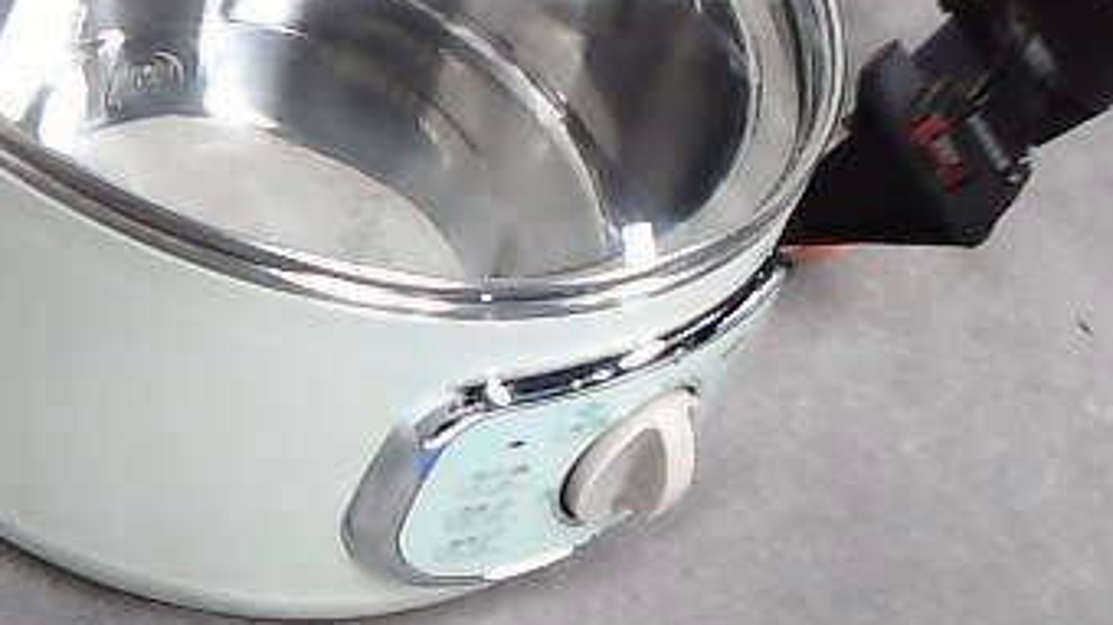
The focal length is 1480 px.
Operator: Turning the image 90 degrees clockwise, in which half would the pot seen at (296, 125) land, top or bottom?
Robot: top
Operator: Pushing the pot seen at (296, 125) from its left side in the image, would it travel toward the middle or the edge of the photo?
Robot: the middle
